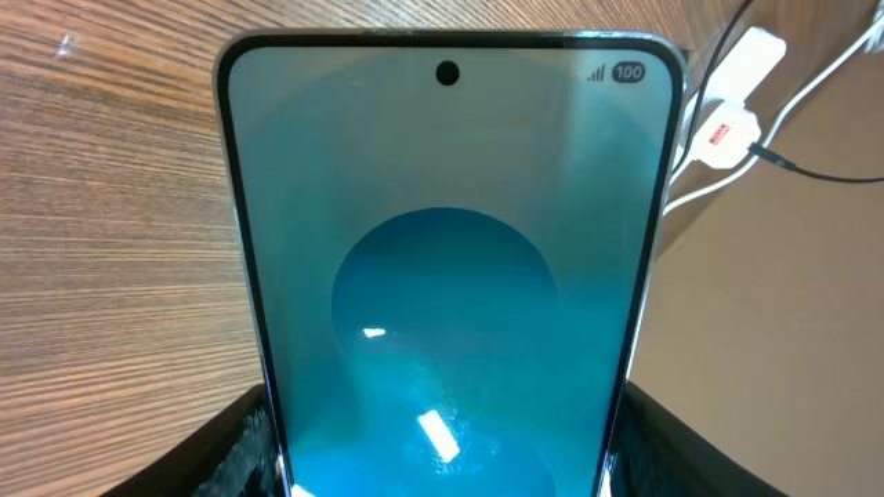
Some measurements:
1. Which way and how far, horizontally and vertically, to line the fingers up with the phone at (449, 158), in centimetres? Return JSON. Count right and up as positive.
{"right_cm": 0.2, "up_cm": 5.4}
